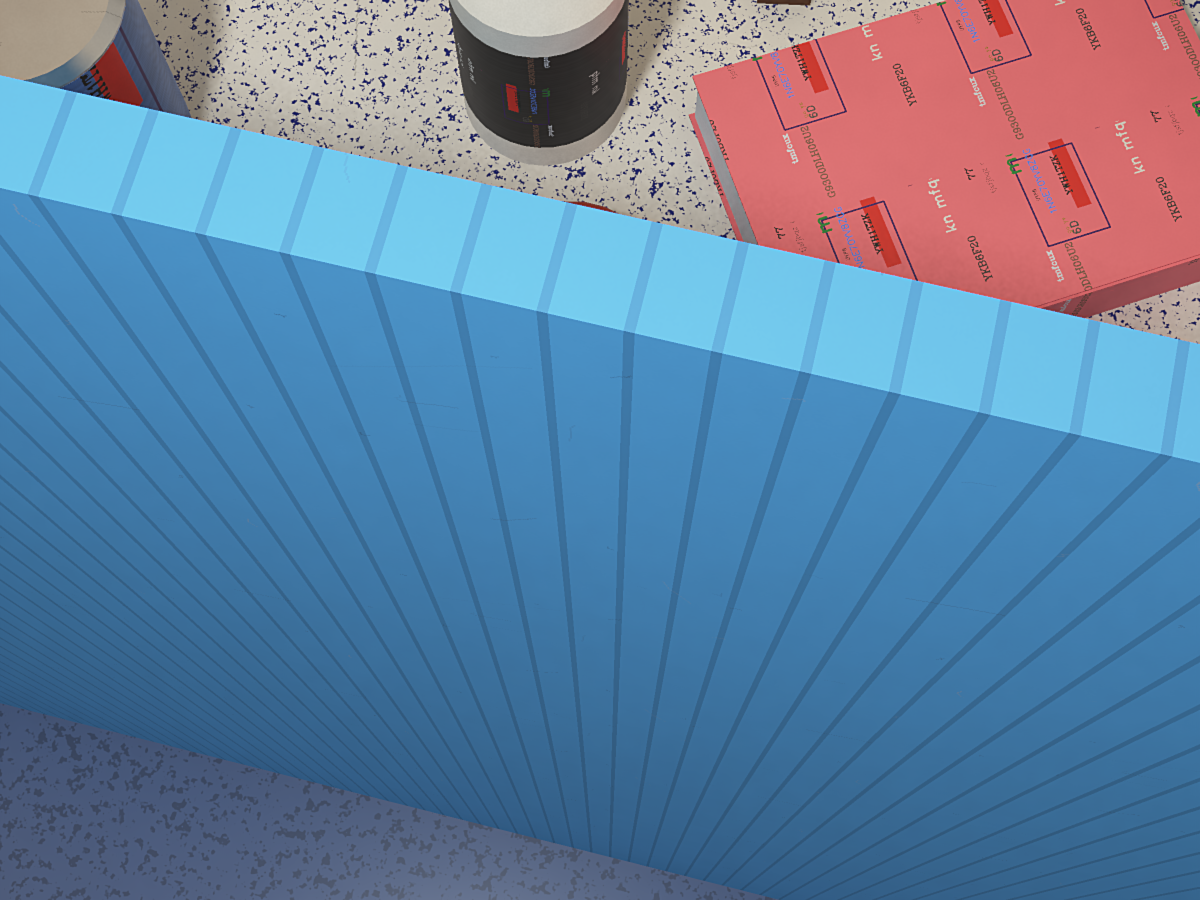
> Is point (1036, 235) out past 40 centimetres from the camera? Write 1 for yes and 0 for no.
1
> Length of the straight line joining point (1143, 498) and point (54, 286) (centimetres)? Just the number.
20.5
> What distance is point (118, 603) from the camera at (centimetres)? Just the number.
70.8
